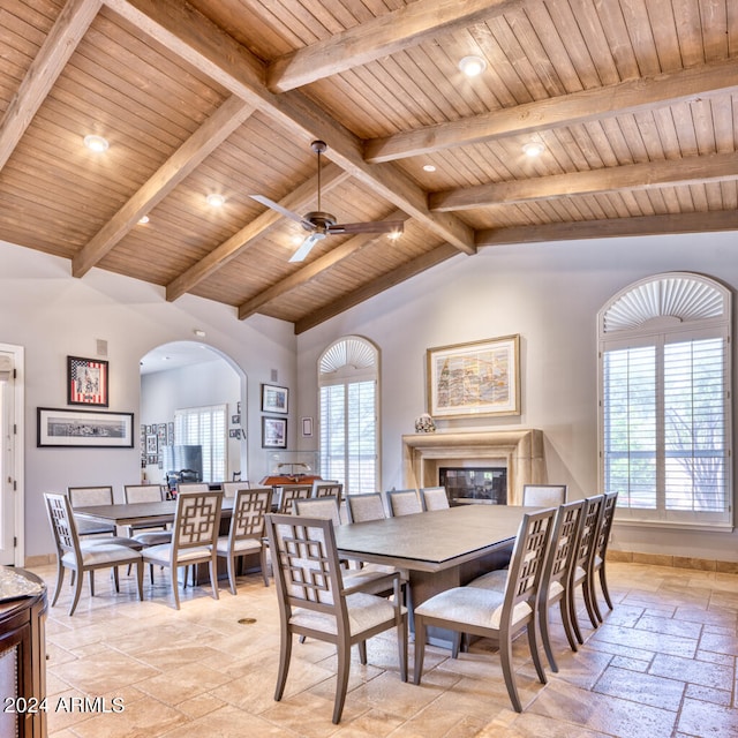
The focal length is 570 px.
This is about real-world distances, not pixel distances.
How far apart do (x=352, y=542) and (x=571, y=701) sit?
1.35m

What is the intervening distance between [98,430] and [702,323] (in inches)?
269

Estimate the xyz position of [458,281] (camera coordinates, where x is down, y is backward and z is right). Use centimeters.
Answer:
(-119, -782, 122)

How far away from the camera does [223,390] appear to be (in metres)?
11.4

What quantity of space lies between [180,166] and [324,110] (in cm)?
139

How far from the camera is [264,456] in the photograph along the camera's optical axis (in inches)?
348

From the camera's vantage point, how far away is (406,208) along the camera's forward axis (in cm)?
611

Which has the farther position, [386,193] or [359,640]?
[386,193]

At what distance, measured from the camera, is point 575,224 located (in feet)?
22.3

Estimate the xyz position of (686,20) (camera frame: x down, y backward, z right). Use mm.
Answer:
(-2082, -3426, 1896)

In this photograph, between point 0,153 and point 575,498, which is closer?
point 0,153

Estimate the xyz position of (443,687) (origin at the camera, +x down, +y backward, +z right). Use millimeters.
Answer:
(1674, -3014, 391)

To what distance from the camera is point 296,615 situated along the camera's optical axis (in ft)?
9.71

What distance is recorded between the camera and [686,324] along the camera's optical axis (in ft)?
19.9

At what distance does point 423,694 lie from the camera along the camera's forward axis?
9.62ft

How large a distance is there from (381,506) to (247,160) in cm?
349

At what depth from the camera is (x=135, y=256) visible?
6836mm

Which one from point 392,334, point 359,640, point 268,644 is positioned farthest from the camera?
point 392,334

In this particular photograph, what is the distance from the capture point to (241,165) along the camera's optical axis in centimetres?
560

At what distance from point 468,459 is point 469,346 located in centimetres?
148

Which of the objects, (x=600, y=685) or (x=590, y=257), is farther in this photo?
(x=590, y=257)

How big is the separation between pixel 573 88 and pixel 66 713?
16.2ft

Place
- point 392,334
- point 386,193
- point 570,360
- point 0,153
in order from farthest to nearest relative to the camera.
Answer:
point 392,334, point 570,360, point 386,193, point 0,153
